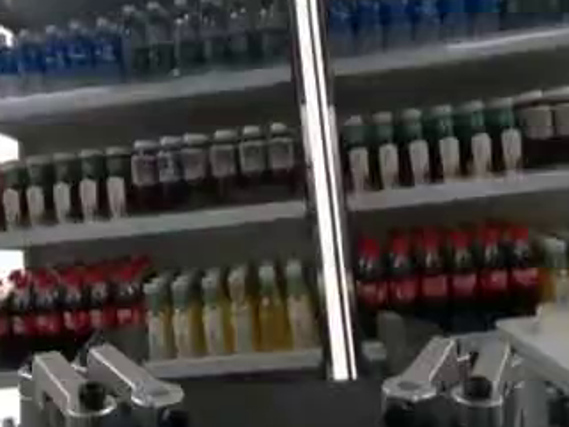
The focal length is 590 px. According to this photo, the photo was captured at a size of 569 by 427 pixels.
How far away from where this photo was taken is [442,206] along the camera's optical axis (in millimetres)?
1702

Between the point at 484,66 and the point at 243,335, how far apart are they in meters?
0.92

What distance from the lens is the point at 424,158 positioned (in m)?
1.46

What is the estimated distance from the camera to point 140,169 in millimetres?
1501

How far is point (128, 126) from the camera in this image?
1.78m

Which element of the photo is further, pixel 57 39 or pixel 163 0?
pixel 163 0

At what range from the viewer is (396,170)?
147.3 cm

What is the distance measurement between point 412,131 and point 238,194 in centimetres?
46.3

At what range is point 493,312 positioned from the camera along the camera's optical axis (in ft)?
4.74

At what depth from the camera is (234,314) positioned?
56.84 inches

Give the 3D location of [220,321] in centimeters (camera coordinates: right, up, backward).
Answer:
(-16.0, -26.6, -144.6)

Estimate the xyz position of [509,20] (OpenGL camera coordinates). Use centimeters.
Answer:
(56.6, 48.8, -150.8)

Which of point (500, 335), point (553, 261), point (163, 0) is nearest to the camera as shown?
point (500, 335)

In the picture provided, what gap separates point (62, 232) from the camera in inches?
58.42

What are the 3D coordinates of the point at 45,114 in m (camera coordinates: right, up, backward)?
(-0.644, 0.266, -1.537)

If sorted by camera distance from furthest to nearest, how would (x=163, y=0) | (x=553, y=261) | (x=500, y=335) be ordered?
(x=163, y=0) > (x=553, y=261) > (x=500, y=335)

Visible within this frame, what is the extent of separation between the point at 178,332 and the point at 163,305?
0.08m

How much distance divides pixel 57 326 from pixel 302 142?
77.9 cm

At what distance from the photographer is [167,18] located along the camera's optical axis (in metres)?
1.53

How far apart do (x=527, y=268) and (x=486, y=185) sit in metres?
0.22

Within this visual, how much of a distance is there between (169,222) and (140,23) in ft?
1.76
